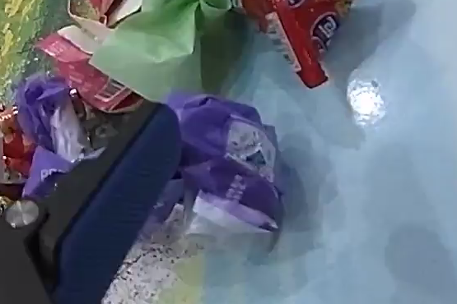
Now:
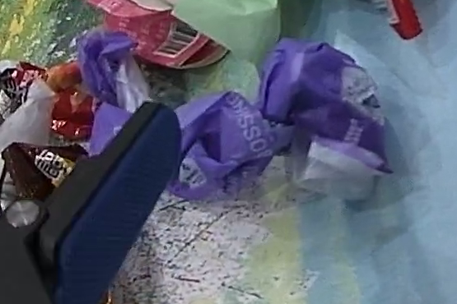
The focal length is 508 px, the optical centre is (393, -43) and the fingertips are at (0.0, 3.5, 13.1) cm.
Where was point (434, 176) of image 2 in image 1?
[335, 232]
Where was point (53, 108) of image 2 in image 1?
[4, 148]
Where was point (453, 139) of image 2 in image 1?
[359, 192]
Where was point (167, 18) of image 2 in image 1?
[93, 65]
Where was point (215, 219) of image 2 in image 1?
[134, 260]
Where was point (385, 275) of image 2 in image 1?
out of view
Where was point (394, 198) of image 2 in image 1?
[294, 253]
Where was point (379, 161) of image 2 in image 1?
[263, 219]
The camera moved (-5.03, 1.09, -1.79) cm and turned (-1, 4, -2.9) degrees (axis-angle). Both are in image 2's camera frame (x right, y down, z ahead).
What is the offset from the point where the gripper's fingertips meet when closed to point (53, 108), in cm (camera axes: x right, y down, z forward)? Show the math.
Same point in image 1: (4, 148)
Lens distortion: too large to triangulate
Estimated depth ≈ 19.4 cm
Right of the camera ≈ -16.2 cm
Down from the camera ≈ 7.2 cm
Offset = (right, down, depth) − fingertips = (-16.2, 7.2, 19.4) − (0.0, 3.5, 13.1) = (-16.2, 3.7, 6.3) cm
Would the fingertips close on that exact spot? no
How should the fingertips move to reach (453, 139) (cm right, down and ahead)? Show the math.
Same point in image 1: (359, 192)
Lens distortion: significant, but it mostly cancels in the depth
With the camera's turn undone = (359, 192) rotated by (1, -4, 2.9) degrees = (312, 180)
Disparity in x = 312 − 453 = -141 px
Pixels from centre = 312 − 393 = -81 px
Depth = (focal length × move right − pixels from centre × move ahead) ÷ disparity = (508 × (-5.03) − (-81) × (-1.79)) ÷ (-141) = (-2555.24 − 144.99) ÷ (-141) = -2700.23 ÷ (-141) = 19.2 cm
Right of the camera ≈ 2.4 cm
Down from the camera ≈ 7.2 cm
Offset = (right, down, depth) − fingertips = (2.4, 7.2, 19.2) − (0.0, 3.5, 13.1) = (2.4, 3.7, 6.1) cm
Would the fingertips close on that exact spot? no
